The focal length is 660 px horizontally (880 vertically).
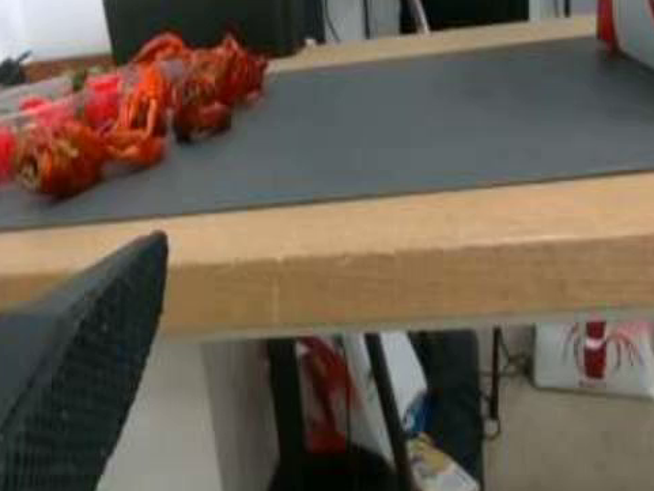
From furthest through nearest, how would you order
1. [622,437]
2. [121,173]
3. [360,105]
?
[622,437] > [360,105] > [121,173]

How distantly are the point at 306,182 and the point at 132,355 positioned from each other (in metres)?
0.214

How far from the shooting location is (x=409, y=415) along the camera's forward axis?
4.546 ft

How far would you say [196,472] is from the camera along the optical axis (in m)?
1.147

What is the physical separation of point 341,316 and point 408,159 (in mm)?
104

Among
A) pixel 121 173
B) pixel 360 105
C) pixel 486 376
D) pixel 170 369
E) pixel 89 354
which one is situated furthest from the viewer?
pixel 486 376

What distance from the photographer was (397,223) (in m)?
0.256

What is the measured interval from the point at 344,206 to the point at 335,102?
0.216m

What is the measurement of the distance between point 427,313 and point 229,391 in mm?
979

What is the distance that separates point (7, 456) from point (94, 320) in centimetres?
2.4

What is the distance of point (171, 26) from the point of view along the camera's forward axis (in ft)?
2.668

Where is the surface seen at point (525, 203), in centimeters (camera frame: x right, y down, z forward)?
(7.8, -1.2, 25.3)

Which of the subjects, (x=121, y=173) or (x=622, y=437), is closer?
(x=121, y=173)

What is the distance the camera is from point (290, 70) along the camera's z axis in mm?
704

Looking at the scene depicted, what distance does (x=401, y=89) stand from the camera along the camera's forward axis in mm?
508

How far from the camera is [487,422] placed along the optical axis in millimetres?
1552

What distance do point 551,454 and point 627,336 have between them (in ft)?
1.158

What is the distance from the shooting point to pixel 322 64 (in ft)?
2.241

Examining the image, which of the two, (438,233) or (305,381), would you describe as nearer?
(438,233)

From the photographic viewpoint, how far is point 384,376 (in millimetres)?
1207

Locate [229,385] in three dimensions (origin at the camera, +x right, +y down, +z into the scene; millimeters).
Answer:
(-169, 185, 1180)

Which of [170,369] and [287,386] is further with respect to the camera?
[287,386]

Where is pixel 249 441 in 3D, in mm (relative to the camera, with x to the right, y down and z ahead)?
(-142, 275, 1254)
